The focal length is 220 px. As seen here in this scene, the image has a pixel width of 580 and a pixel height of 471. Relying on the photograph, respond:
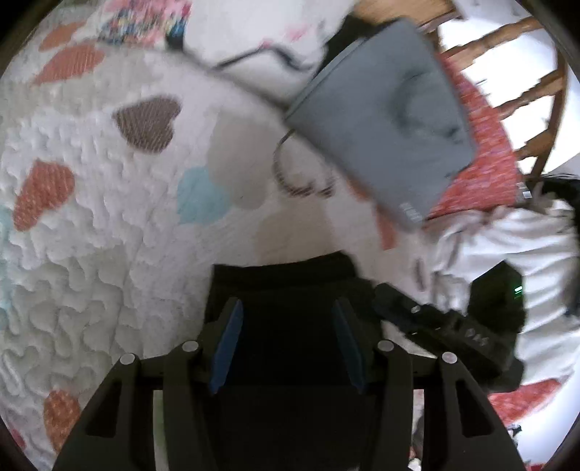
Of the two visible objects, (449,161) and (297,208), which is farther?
(449,161)

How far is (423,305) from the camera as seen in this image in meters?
0.152

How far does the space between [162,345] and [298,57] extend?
34.1 cm

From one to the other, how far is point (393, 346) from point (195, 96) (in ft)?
0.940

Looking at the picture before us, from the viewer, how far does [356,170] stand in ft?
1.125

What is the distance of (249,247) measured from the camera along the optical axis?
0.643ft

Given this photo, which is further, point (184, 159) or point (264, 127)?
point (264, 127)

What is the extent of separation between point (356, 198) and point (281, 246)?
0.633 ft

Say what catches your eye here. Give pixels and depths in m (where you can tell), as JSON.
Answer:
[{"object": "white heart-print quilt", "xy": [90, 225]}, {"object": "black pants", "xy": [287, 289], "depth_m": 0.187}, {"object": "grey laptop sleeve", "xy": [384, 112], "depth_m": 0.281}]

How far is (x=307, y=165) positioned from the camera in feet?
0.944

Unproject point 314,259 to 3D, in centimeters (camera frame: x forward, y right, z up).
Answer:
(23.1, 2.7, -1.6)

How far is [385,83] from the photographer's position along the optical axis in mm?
246

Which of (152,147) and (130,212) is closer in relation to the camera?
(130,212)

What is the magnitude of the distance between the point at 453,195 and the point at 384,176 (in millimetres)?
321

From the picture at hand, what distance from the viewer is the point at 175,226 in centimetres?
15.8

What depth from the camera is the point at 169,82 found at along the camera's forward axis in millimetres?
178

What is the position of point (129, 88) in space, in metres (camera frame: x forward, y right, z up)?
(0.144, -0.167, 0.163)

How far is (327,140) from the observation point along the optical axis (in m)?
0.302
